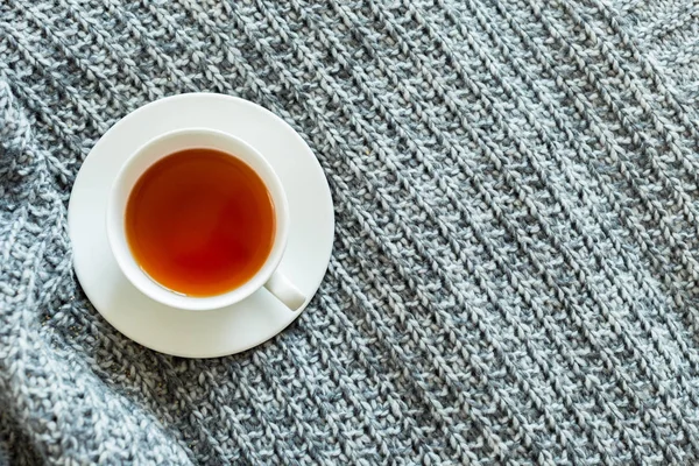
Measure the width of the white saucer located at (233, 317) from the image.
14.4 centimetres
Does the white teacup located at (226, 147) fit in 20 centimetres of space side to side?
Yes
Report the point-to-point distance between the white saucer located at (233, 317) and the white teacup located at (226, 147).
9.3 centimetres
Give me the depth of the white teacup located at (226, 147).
66.3 centimetres
